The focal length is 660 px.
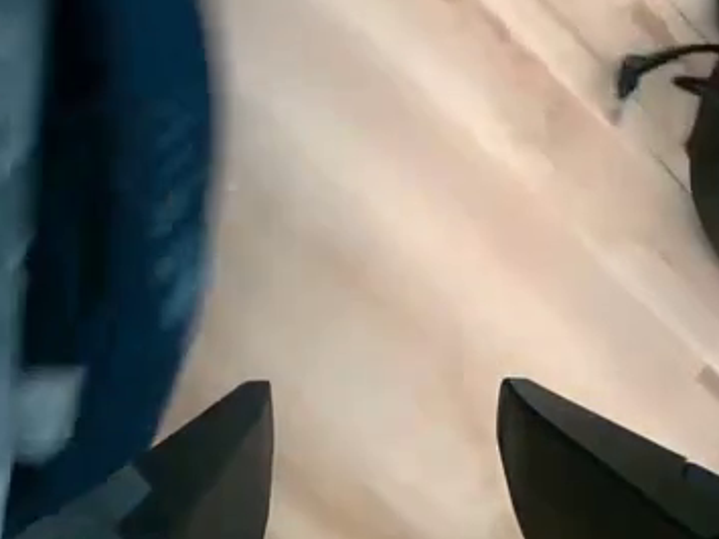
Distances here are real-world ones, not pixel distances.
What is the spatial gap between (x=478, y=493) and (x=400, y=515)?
0.125 ft

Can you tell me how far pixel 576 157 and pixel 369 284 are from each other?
0.11 metres

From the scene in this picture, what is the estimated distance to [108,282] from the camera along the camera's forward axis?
25.1 cm

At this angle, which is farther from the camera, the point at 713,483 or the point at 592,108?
the point at 592,108

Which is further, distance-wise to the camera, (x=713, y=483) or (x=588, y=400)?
(x=588, y=400)

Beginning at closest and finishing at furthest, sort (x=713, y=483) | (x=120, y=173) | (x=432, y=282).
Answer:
(x=713, y=483) → (x=120, y=173) → (x=432, y=282)

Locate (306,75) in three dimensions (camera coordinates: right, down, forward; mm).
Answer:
(-22, -79, 274)

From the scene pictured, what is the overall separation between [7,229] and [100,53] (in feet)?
0.25

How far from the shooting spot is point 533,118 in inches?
11.48

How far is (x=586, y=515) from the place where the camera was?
7.8 centimetres

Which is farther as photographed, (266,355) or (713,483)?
(266,355)

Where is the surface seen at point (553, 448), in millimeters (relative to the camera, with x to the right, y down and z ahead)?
(25, 23, 86)

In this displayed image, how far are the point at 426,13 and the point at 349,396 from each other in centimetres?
16.6

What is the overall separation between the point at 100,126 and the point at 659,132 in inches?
9.39

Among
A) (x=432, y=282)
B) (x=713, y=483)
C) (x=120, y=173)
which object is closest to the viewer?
(x=713, y=483)

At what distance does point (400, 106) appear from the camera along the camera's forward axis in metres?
0.28

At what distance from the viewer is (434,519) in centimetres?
29.8

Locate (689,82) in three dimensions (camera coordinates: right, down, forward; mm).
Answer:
(145, -82, 299)

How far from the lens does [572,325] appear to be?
30.2cm

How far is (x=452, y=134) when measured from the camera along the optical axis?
0.938 ft

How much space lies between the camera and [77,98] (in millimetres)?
248

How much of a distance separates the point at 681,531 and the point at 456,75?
0.812 ft

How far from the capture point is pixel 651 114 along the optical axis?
0.30 m
